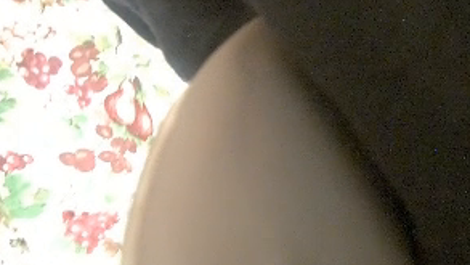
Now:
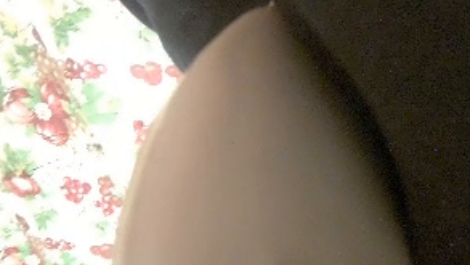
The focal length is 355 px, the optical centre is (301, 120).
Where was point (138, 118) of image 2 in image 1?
[68, 208]
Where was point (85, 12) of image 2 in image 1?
[10, 102]
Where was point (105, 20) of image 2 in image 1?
[31, 109]
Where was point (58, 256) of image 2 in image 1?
out of view
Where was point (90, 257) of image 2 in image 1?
out of view
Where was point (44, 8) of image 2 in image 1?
out of view
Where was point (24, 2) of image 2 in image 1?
out of view
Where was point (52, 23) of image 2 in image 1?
out of view
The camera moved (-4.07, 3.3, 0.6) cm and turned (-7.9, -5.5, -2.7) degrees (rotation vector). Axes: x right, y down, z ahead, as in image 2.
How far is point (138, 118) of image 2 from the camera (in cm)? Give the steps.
Same point in image 1: (68, 208)
Lens distortion: small, but non-square pixels can throw off triangulation
Depth ≈ 61.8 cm
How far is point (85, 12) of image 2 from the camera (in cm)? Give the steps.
Same point in image 1: (10, 102)
Lens distortion: small, but non-square pixels can throw off triangulation
Depth ≈ 54.4 cm
